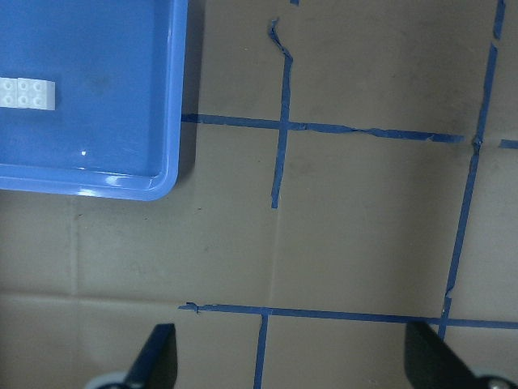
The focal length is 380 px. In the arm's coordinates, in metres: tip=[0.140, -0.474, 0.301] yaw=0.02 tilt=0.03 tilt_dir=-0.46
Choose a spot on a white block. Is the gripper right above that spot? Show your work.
White block: at (8, 84)
Where the gripper would land: (265, 210)
Offset right in the image ~ -0.281 m
Offset up in the image ~ 0.152 m
Image right, in the arm's axes = (cos(yaw), sin(yaw)) = (cos(0.02), sin(0.02)) = (1.000, 0.020)
Image up, in the arm's axes = (-sin(yaw), cos(yaw)) = (-0.020, 1.000)
Move = offset right * image right + offset up * image up = -0.281 * (1.000, 0.020) + 0.152 * (-0.020, 1.000) = (-0.284, 0.146) m
New position = tip + move = (0.140, -0.474) + (-0.284, 0.146) = (-0.144, -0.328) m
Distance to move = sqrt((-0.284)**2 + 0.146**2) = 0.319 m
Lined up (within 0.02 m)? 0.319 >= 0.02, so no
